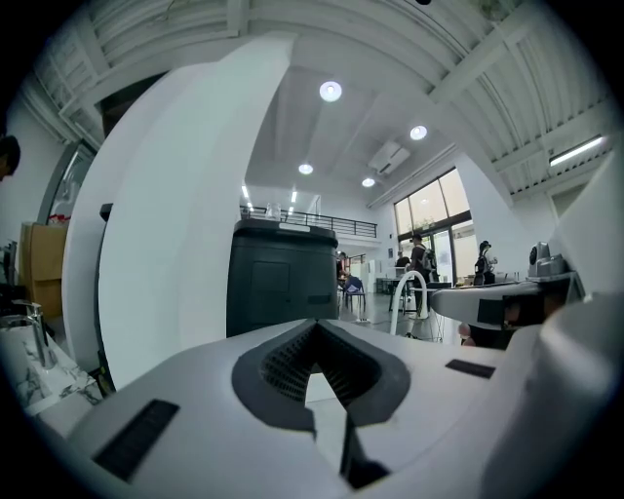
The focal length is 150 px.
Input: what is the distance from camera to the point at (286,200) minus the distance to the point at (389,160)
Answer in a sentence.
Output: Relative to the camera, the point at (286,200) is deeper than the point at (389,160) by 1.29 meters.
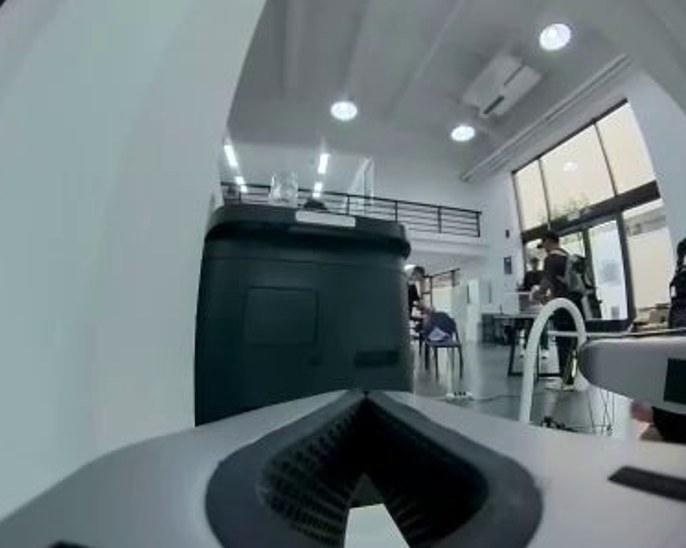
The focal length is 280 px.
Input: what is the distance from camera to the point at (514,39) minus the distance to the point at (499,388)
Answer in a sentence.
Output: Relative to the camera, the point at (514,39) is deeper than the point at (499,388) by 0.70 meters.
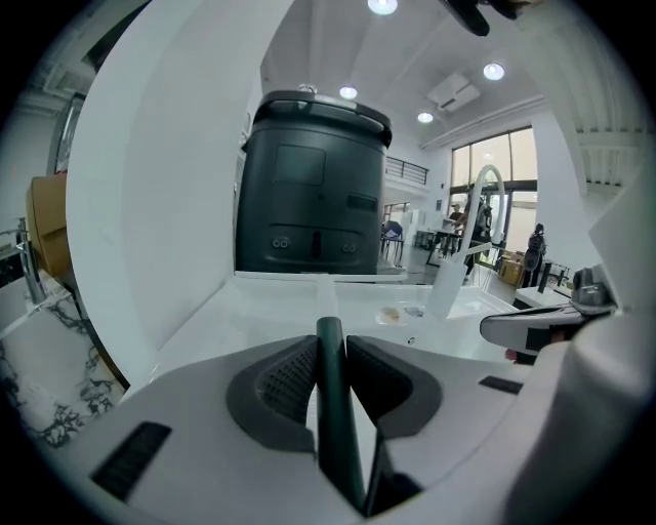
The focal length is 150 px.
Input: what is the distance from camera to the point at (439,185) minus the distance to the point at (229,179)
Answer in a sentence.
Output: Relative to the camera, the point at (439,185) is deeper than the point at (229,179) by 4.59 meters.
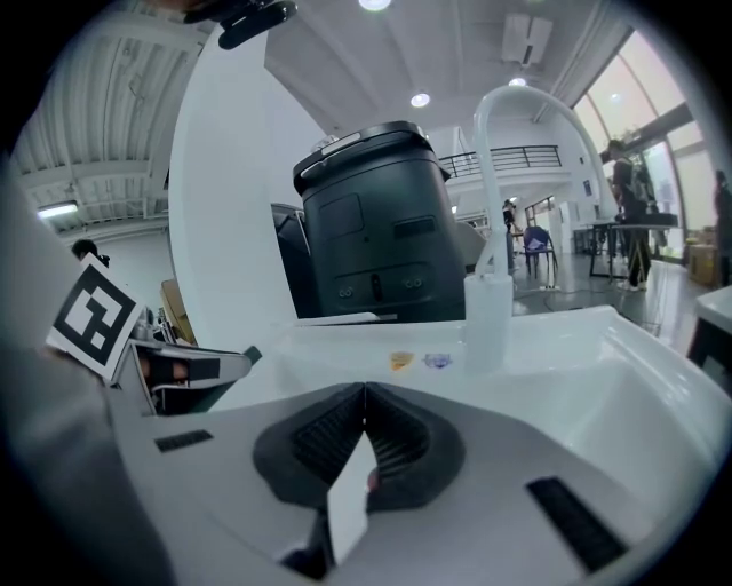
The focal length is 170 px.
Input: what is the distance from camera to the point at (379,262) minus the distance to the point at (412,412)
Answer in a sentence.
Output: Relative to the camera, the point at (379,262) is deeper than the point at (412,412) by 0.46 meters.
